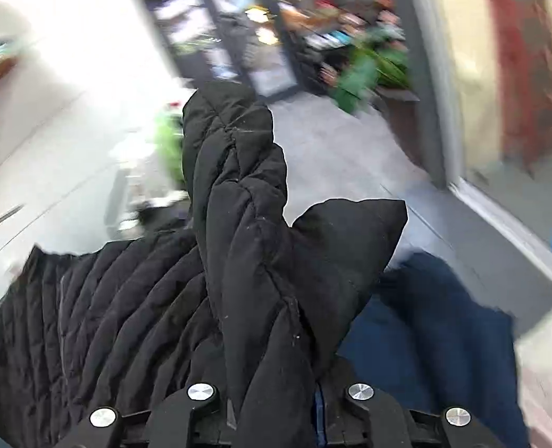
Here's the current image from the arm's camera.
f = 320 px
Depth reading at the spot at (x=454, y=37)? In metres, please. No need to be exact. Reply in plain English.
Roughly 1.13 m from the viewpoint.

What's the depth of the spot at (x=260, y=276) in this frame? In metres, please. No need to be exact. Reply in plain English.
That's 0.10 m.

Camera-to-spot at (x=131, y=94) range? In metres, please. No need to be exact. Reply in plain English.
Roughly 1.01 m.

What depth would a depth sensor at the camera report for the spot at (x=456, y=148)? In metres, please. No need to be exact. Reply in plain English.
Roughly 1.46 m from the viewpoint.

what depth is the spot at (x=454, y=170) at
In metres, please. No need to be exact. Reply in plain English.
Roughly 1.56 m from the viewpoint.

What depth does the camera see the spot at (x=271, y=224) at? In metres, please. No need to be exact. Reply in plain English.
It's 0.11 m away.

